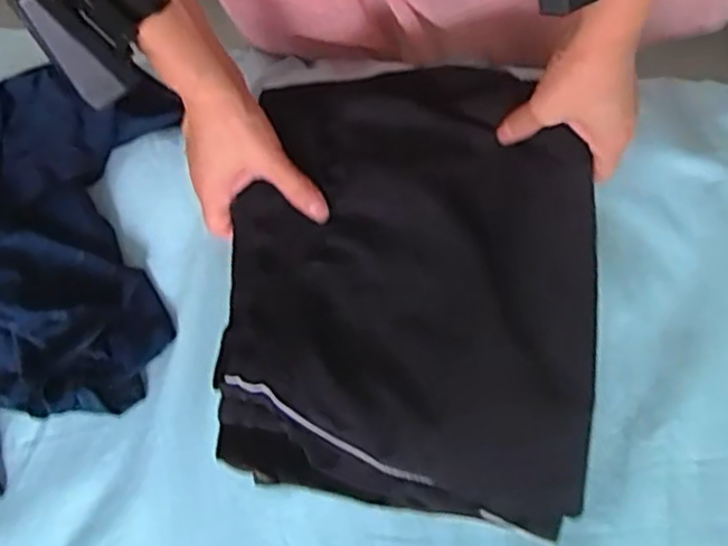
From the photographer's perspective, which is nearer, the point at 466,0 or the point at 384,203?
the point at 384,203

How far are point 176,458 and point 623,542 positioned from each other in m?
0.308

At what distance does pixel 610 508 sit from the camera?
478 mm

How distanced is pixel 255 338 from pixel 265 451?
0.252 ft

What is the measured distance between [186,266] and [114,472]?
0.154 meters

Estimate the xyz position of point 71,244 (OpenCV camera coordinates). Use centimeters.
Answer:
(-20.6, -2.0, 53.0)

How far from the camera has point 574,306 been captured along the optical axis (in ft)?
1.568

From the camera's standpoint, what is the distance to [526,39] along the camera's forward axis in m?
0.608

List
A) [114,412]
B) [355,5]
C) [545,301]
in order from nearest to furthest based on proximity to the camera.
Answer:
[545,301] → [114,412] → [355,5]

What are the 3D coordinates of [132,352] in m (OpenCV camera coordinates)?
(-0.165, 0.057, 0.533)

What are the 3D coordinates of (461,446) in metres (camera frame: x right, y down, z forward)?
(0.061, 0.109, 0.453)

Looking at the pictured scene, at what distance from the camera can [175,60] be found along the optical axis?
0.435 m

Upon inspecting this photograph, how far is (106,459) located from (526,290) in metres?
0.314

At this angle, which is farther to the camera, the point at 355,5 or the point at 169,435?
the point at 355,5

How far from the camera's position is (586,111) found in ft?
1.476

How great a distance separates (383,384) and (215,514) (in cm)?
14.9

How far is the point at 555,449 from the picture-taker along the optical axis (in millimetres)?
457

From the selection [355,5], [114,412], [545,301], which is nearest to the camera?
[545,301]

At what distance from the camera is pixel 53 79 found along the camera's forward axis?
0.575 meters

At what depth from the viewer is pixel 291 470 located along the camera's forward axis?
19.32 inches

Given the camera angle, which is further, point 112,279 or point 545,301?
point 112,279

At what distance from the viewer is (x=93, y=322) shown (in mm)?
510

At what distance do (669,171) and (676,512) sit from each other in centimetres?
24.5
